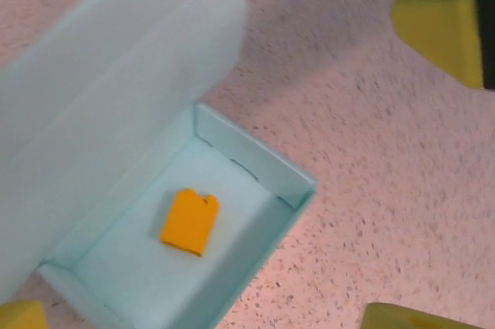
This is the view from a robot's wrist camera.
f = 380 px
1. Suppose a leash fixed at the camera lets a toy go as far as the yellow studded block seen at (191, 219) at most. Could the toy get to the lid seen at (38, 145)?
yes
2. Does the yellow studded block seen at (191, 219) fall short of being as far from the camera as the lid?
no
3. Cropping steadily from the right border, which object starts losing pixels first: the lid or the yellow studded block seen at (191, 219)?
the yellow studded block
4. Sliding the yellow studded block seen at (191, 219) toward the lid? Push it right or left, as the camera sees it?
left
